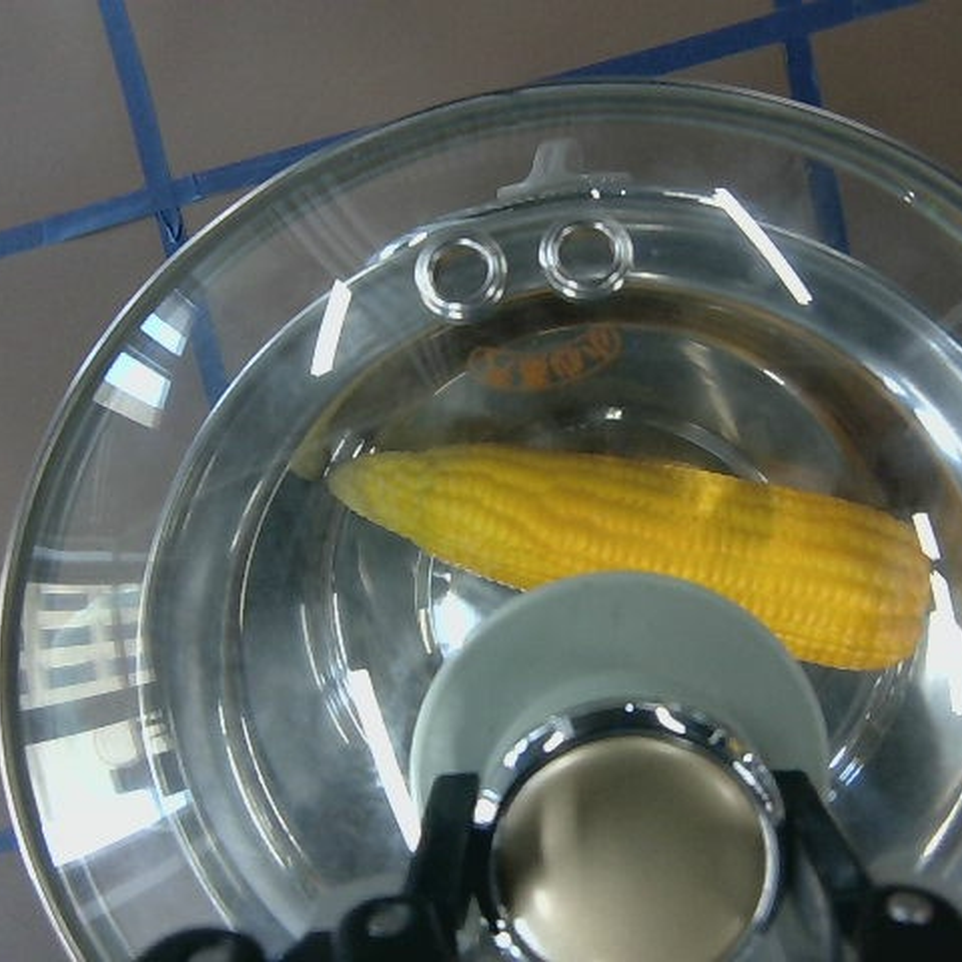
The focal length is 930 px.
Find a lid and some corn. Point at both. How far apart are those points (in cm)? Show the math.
Lid: pixel (716, 281), depth ≈ 20.7 cm
Corn: pixel (828, 570), depth ≈ 25.8 cm
Difference in the image plane ≈ 8.0 cm
Depth difference = 25.8 − 20.7 = 5.1 cm
Distance = √(difference in the image plane² + depth difference²) = √(8.0² + 5.1²) = 9.5 cm
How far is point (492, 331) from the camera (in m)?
0.220
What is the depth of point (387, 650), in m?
0.266
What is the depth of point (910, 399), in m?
0.213
